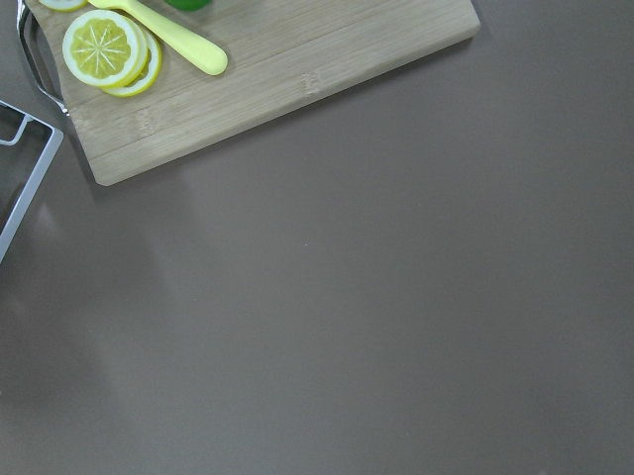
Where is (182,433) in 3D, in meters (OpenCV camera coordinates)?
(-0.109, 0.157, 0.373)

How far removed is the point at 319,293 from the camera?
37.4 centimetres

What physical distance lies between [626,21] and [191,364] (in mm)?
456

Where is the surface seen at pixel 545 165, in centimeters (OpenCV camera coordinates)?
(18.6, -6.1, 37.6)

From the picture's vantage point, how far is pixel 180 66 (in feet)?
1.19

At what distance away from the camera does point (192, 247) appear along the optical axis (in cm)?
37.6

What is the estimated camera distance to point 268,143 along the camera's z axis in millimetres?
378

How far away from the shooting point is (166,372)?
374 millimetres

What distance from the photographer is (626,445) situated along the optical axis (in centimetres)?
36.9

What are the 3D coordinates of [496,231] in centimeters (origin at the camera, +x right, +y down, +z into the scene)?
(14.6, -0.7, 37.5)

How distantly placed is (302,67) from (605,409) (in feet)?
1.20

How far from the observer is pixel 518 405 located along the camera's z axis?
0.37 m

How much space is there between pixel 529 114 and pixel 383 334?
21.6cm

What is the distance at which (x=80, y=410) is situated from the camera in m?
0.37

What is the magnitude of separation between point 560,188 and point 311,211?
20.3 cm

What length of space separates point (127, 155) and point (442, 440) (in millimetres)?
339

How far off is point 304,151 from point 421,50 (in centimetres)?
12.2

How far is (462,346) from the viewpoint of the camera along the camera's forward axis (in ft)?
1.22
